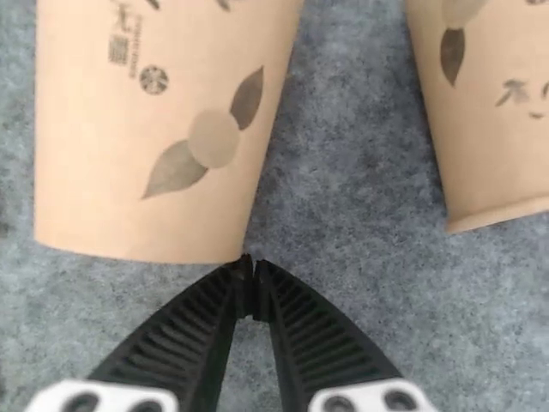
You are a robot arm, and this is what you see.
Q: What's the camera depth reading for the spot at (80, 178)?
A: About 86 mm.
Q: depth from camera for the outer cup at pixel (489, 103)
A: 97 mm or so.
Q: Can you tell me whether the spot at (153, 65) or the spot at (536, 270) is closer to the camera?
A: It looks like the spot at (153, 65) is nearer.
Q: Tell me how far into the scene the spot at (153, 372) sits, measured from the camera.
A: Depth: 79 mm.
